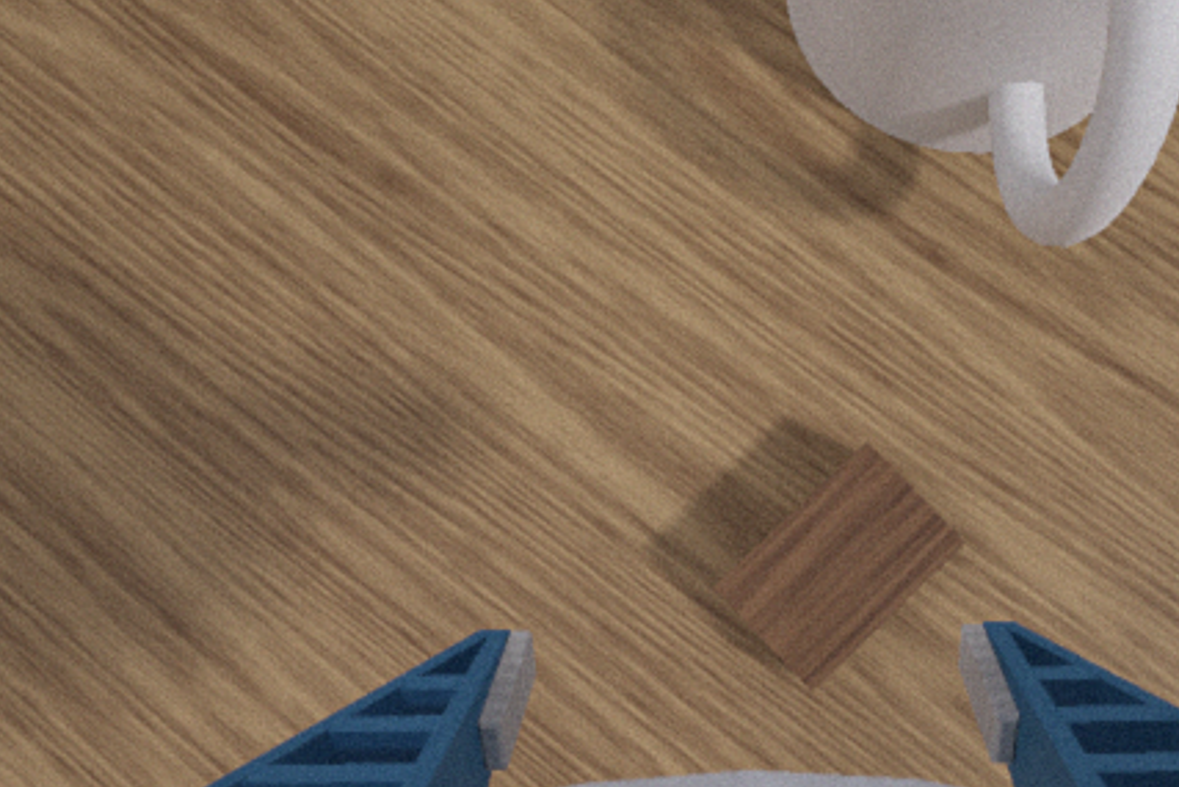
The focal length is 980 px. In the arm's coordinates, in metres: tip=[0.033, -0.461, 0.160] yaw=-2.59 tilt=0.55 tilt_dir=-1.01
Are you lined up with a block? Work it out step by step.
Block: pixel (840, 567)
Where the gripper would land: (747, 619)
Offset right in the image ≈ 0.017 m
Offset up in the image ≈ 0.009 m
Image right, in the arm's axes = (cos(yaw), sin(yaw)) = (cos(-2.59), sin(-2.59)) = (-0.852, -0.524)
Image up, in the arm's axes = (-sin(yaw), cos(yaw)) = (0.524, -0.852)
Move = offset right × image right + offset up × image up = 0.017 × (-0.852, -0.524) + 0.009 × (0.524, -0.852) = (-0.010, -0.017) m
Target = tip + move = (0.033, -0.461) + (-0.010, -0.017) = (0.023, -0.478) m
Length of the move = √((-0.010)² + (-0.017)²) = 0.01972 m
Lined up (within 0.02 m)? 0.01972 < 0.02, so yes
